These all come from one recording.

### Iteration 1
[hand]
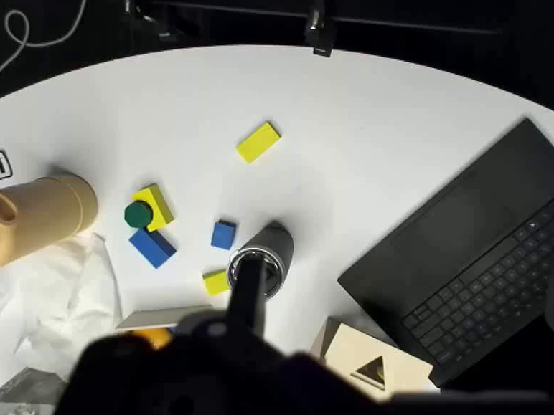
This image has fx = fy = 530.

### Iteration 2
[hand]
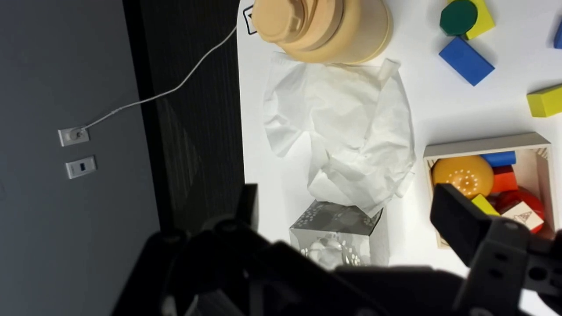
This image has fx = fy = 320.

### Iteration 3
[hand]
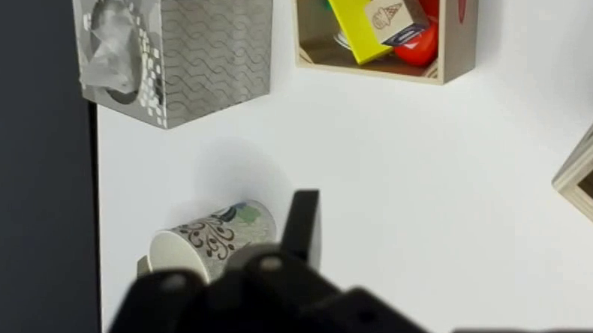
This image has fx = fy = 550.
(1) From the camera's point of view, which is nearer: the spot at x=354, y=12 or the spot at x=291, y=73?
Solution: The spot at x=354, y=12
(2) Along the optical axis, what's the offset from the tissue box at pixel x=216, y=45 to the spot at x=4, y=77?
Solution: Around 119.7 centimetres
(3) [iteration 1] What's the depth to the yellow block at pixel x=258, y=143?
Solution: Around 74.4 centimetres
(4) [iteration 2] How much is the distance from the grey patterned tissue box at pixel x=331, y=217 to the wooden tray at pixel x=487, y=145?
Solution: Around 21.9 centimetres
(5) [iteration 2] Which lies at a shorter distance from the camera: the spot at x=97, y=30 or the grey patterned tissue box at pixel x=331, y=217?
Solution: The grey patterned tissue box at pixel x=331, y=217
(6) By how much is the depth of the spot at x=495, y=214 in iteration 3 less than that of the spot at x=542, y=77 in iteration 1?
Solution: 81.3 centimetres
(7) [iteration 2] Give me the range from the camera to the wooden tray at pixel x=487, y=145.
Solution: Around 40.3 centimetres
